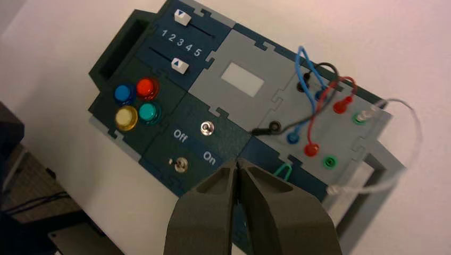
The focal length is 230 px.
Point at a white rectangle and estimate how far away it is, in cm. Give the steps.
Location: (242, 79)
Endpoints: (226, 69), (259, 89)
Apparent size = √((259 - 226)² + (89 - 69)²) = 39 px
Real size ≈ 4.9 cm
Distance from the camera = focal length · real size / apparent size = 230 · 4.9 / 39 = 28.9 cm
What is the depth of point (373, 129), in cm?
23.2
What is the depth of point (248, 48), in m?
0.277
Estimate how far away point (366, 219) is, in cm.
22.0
